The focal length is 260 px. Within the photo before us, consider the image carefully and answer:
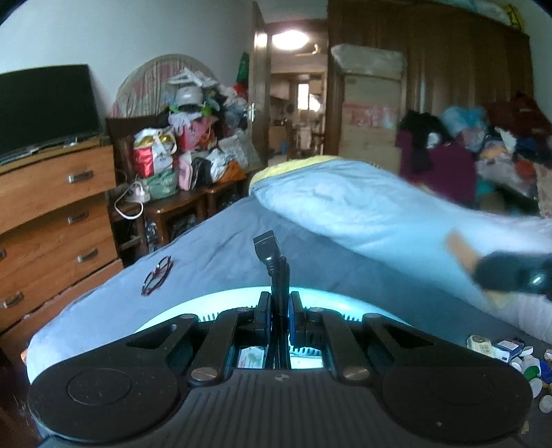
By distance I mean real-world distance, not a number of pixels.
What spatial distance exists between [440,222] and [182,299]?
2.132ft

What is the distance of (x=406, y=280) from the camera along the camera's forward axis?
23.95 inches

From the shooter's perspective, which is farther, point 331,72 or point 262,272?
point 331,72

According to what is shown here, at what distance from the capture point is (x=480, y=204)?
144.4 cm

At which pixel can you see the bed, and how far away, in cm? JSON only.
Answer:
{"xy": [220, 248], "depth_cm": 71.5}

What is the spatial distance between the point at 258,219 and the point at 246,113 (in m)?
1.61

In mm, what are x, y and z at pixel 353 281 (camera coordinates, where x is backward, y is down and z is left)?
(-597, 105, -167)

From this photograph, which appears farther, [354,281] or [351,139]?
[351,139]

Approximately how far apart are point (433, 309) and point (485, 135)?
1598 mm

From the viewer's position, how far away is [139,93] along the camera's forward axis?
1.37 m

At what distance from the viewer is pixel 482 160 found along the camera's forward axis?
52.88 inches

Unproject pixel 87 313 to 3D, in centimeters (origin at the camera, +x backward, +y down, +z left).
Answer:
(-41.2, 16.1, 41.2)

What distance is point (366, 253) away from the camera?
2.337ft

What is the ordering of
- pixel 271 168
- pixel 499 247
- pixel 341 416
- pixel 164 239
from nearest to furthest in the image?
pixel 341 416
pixel 499 247
pixel 271 168
pixel 164 239

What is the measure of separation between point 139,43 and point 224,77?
103.6 cm

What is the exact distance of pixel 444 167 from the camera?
143.5 centimetres

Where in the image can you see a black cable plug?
(272, 261)

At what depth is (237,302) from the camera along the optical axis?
0.33m

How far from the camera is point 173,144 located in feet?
4.70
